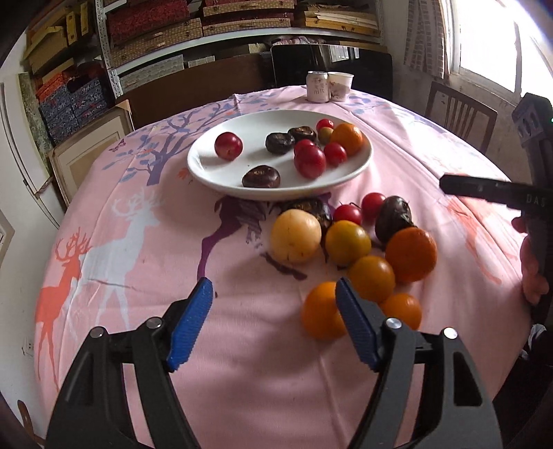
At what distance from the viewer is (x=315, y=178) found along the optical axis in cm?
24.3

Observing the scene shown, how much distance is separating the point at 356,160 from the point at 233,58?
1.147m

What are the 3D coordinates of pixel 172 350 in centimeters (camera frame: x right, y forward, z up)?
(-3.7, 6.1, -4.5)

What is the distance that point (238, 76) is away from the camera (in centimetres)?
99.5

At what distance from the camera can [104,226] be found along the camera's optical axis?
234mm

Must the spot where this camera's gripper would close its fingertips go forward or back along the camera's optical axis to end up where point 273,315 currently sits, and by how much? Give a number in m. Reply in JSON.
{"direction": "forward", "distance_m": 0.020}

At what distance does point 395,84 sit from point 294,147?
5.555 feet

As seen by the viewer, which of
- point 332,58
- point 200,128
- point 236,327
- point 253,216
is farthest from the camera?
point 332,58

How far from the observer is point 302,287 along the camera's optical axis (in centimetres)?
16.5

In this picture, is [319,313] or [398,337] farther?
[319,313]

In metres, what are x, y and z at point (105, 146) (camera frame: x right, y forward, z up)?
(-0.966, 0.868, 0.468)

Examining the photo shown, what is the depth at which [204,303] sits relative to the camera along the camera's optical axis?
10.2cm

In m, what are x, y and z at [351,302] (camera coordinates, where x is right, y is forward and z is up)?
(0.036, 0.091, -0.035)

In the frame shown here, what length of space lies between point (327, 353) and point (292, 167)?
22.0 centimetres

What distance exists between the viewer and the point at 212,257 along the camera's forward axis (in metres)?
0.193

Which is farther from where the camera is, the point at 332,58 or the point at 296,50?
the point at 332,58

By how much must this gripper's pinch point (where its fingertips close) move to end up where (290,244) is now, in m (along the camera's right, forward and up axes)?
(0.013, 0.029, 0.022)

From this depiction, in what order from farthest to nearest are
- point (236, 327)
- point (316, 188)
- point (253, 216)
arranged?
point (253, 216), point (316, 188), point (236, 327)

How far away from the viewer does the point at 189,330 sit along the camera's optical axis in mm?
79

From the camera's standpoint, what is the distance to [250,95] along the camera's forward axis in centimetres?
60.9

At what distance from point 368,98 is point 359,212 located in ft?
1.741

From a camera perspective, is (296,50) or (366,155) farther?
(296,50)

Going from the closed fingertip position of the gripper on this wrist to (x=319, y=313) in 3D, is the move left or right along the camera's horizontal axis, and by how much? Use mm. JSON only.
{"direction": "right", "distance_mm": 28}

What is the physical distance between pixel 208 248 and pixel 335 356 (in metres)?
0.148

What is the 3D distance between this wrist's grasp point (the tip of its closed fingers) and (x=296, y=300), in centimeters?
3.9

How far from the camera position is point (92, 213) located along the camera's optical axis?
256mm

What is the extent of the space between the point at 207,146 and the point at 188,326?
0.286 metres
